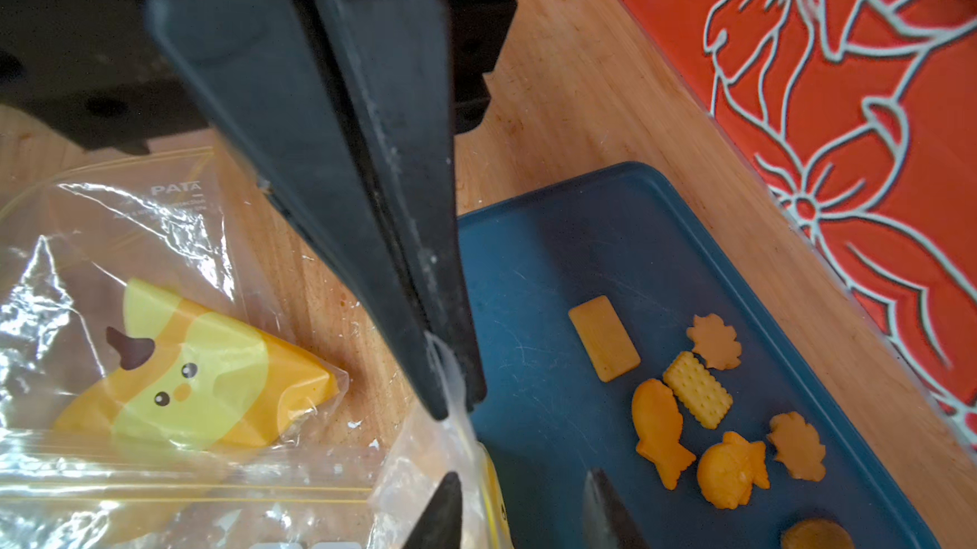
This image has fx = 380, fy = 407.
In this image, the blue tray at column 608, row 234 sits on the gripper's right.
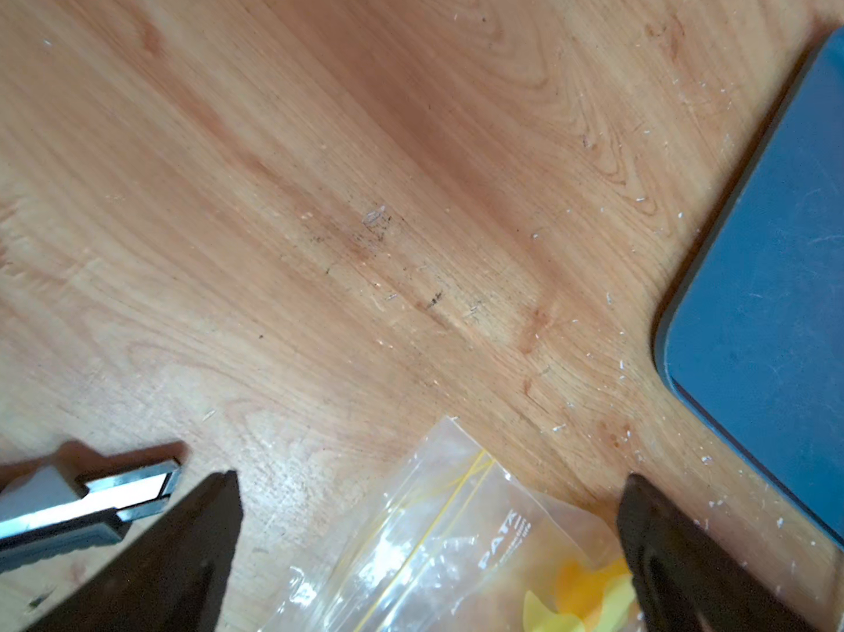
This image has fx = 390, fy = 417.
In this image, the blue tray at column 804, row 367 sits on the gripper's right.
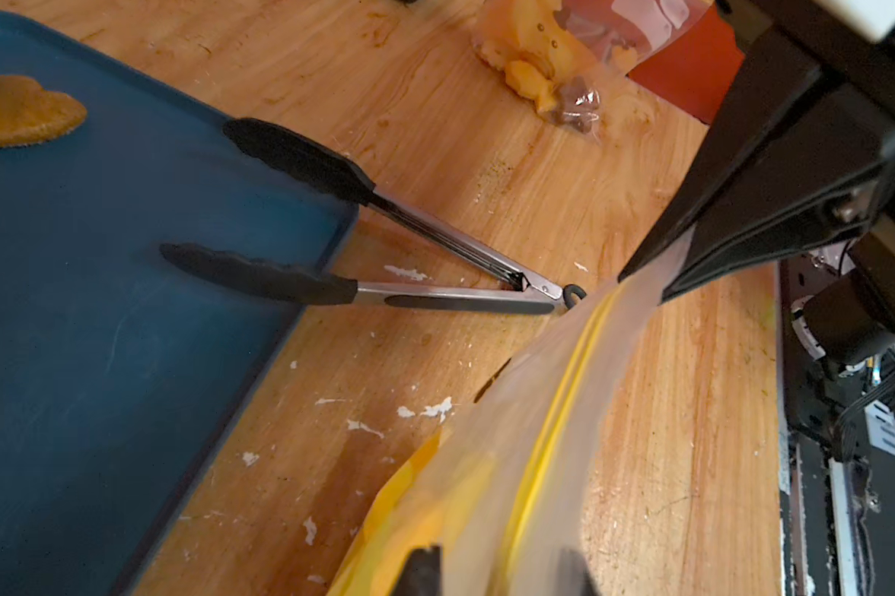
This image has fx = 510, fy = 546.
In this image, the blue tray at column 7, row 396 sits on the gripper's left.
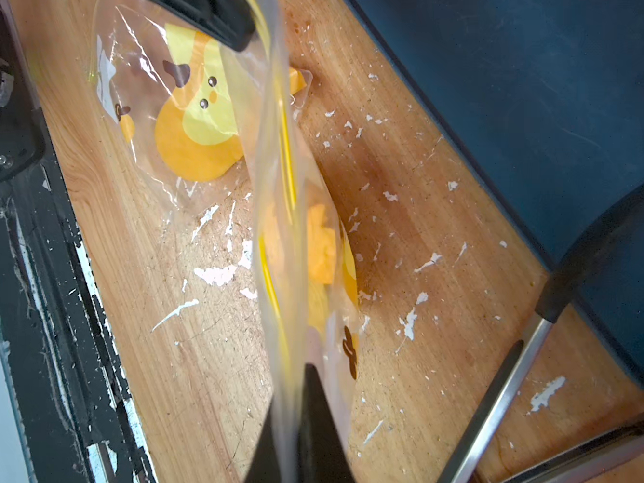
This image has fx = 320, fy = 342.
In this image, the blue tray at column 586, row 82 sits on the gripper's right.
